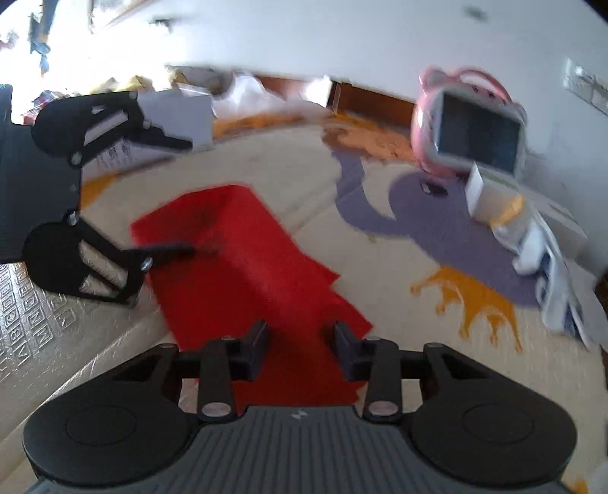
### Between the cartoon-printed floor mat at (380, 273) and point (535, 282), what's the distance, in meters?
approximately 0.196 meters

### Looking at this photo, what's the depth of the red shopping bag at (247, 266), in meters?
approximately 0.207 meters

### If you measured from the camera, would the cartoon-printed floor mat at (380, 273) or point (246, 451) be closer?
point (246, 451)

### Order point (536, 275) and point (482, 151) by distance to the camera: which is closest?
point (536, 275)

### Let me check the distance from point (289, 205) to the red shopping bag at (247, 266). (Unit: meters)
approximately 0.123 meters

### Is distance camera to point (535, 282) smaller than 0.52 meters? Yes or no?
yes

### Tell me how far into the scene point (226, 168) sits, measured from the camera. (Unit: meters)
approximately 0.373 meters

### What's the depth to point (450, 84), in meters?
approximately 0.363 meters

